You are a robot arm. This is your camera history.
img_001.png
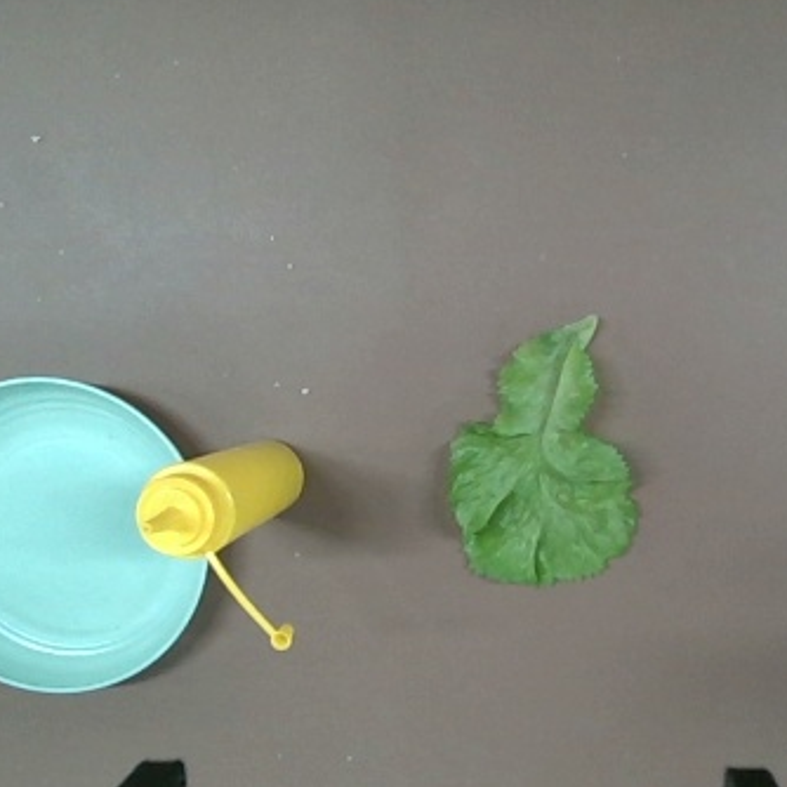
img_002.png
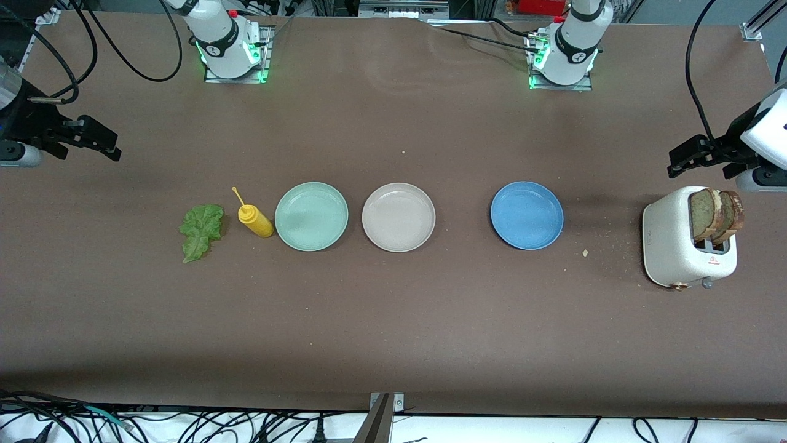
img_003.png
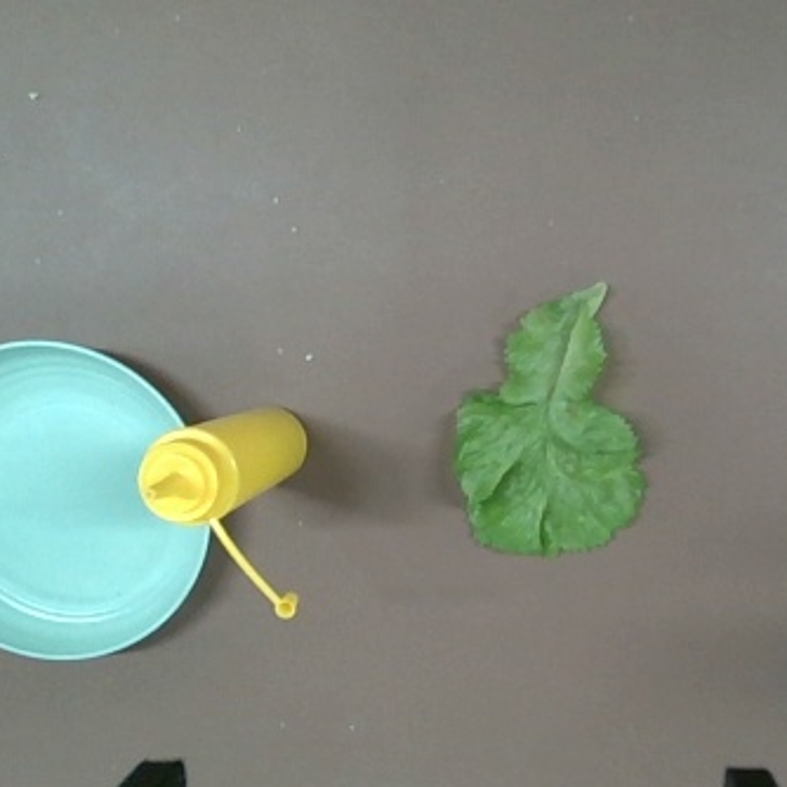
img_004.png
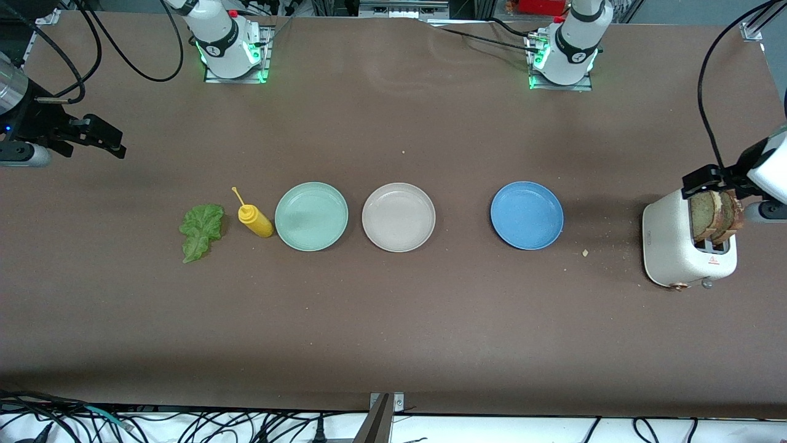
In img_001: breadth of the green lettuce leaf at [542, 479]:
10 cm
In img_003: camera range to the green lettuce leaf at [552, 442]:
56 cm
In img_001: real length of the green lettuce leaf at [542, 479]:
14 cm
